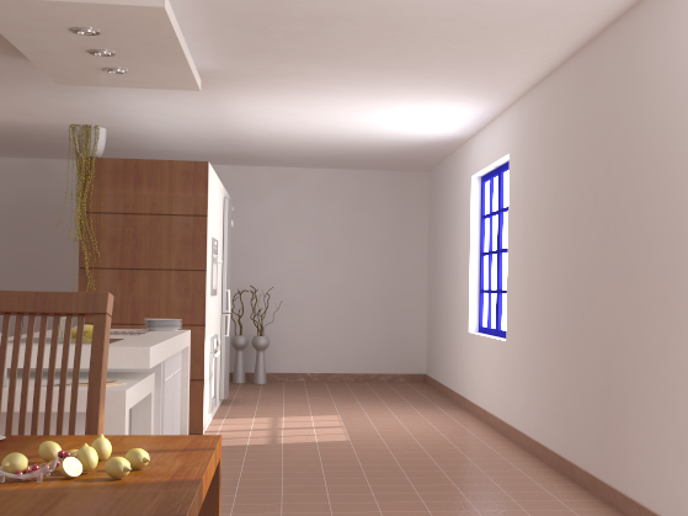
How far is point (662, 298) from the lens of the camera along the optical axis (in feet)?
15.6

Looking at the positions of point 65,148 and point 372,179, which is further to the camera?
point 372,179

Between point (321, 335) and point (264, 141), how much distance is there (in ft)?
9.95

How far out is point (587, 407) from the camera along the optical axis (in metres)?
5.93

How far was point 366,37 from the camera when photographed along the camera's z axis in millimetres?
6185

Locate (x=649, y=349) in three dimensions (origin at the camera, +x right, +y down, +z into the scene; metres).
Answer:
(1.41, 0.42, 4.93)

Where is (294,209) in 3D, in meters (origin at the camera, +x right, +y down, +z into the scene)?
(-0.57, -0.56, 12.88)

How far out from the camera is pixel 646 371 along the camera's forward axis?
4958 millimetres

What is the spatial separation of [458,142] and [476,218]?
0.82 m

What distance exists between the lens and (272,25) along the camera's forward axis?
19.6 feet

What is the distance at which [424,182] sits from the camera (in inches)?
511

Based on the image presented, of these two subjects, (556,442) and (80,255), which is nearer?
(556,442)

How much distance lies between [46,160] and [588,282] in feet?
27.4

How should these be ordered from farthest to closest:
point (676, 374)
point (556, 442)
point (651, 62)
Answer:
point (556, 442), point (651, 62), point (676, 374)

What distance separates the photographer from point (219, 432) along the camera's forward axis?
26.9 ft

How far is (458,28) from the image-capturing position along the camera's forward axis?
5895mm

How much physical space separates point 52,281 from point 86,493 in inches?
444

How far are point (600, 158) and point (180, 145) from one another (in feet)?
20.5

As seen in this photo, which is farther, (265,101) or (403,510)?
(265,101)

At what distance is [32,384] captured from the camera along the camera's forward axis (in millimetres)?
4826

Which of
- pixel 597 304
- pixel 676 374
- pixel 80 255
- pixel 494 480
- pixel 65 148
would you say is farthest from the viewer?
pixel 65 148

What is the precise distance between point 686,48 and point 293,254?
8.60 metres

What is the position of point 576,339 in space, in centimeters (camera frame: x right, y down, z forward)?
(134, 47, 620)
